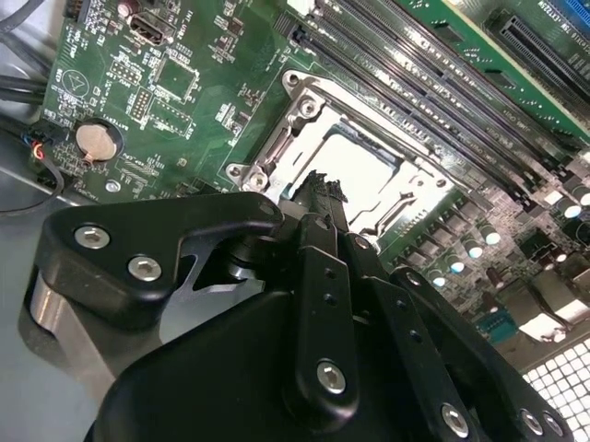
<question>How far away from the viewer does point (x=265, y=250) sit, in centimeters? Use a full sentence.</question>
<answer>In this image, the depth of point (x=265, y=250) is roughly 11.0 centimeters.</answer>
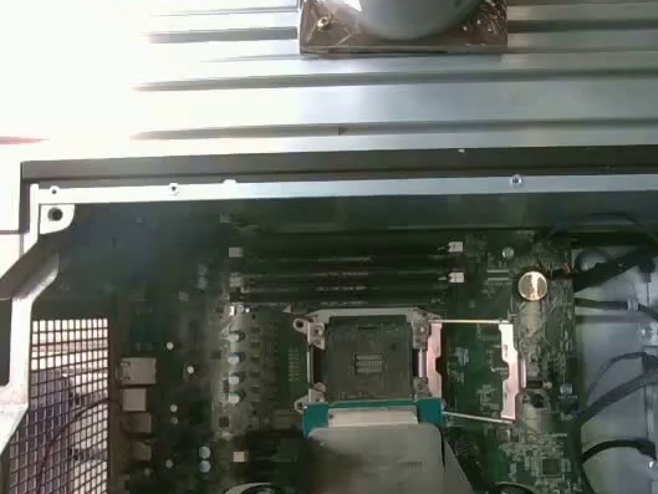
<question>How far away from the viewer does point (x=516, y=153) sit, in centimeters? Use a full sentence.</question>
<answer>In this image, the depth of point (x=516, y=153) is roughly 19.6 centimeters.</answer>
